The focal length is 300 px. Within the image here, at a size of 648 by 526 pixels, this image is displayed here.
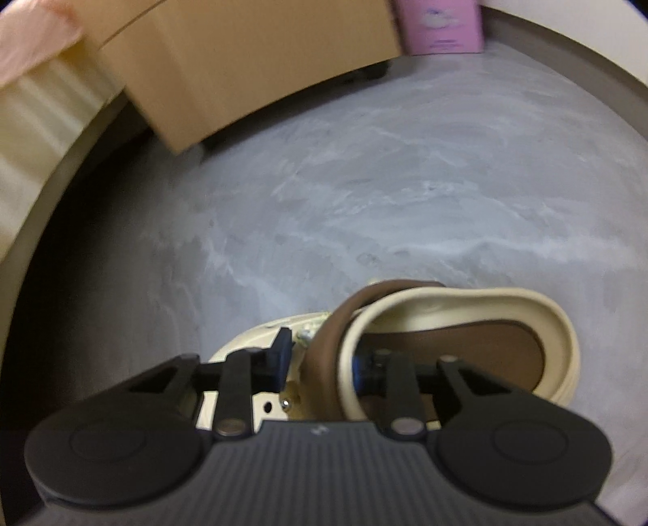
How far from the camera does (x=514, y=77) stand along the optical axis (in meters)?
0.350

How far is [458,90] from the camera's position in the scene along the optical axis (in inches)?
14.30

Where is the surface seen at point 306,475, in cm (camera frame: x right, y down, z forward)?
(-0.3, 3.9, 4.7)

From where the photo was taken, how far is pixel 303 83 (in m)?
0.389

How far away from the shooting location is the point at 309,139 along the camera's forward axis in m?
0.393

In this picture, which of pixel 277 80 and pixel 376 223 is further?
pixel 277 80

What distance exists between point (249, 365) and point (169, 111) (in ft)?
1.405

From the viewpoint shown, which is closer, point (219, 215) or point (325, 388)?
point (325, 388)

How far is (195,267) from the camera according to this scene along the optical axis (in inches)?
13.03

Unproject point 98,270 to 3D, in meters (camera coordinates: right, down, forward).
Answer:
(-0.396, 0.004, 0.424)

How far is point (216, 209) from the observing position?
0.376 m

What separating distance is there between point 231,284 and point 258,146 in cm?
24.3

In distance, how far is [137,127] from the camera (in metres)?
0.673

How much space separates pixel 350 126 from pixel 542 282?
0.310 meters

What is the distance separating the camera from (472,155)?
0.286 m

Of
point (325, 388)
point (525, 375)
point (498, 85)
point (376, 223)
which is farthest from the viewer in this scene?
point (498, 85)

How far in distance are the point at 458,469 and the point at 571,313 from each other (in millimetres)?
213

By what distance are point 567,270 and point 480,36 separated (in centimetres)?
51.6

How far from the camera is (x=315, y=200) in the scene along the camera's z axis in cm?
32.3

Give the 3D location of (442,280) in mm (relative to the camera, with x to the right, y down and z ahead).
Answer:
(97, 10, 228)

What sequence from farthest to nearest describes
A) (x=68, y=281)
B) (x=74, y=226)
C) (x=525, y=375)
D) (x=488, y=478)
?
1. (x=74, y=226)
2. (x=68, y=281)
3. (x=525, y=375)
4. (x=488, y=478)

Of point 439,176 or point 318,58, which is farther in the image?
point 318,58

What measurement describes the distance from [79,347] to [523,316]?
545mm
